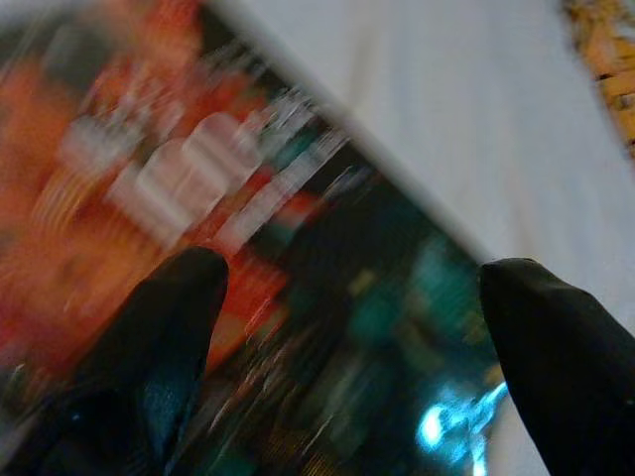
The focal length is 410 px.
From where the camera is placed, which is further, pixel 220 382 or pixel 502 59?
pixel 502 59

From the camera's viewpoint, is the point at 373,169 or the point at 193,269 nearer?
the point at 193,269

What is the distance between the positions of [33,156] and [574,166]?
0.333m

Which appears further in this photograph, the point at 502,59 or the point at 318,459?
the point at 502,59

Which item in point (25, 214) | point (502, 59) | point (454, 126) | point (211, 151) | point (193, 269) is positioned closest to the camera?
point (193, 269)

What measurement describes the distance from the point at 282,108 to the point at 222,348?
10.7 cm

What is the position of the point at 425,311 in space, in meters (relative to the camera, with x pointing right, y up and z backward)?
(0.039, -0.028, -0.156)

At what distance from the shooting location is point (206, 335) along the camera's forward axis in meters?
0.087

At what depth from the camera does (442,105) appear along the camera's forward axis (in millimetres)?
258

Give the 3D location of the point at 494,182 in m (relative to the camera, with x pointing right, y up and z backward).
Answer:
(0.101, 0.034, -0.241)

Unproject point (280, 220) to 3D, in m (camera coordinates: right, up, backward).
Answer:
(-0.016, 0.007, -0.149)

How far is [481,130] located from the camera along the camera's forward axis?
0.874 ft

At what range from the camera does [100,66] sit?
0.145m

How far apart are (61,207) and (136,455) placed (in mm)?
84

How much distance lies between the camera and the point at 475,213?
213 mm

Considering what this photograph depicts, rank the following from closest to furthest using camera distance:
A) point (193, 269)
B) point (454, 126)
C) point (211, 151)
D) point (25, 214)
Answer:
point (193, 269)
point (25, 214)
point (211, 151)
point (454, 126)

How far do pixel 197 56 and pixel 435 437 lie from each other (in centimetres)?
17.0

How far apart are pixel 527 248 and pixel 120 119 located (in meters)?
0.204

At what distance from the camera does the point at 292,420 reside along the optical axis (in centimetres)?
11.8

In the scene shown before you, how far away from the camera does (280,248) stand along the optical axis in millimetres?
144

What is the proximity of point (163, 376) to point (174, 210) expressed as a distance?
7.7cm

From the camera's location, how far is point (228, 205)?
0.142m

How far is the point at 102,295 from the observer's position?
4.39 inches
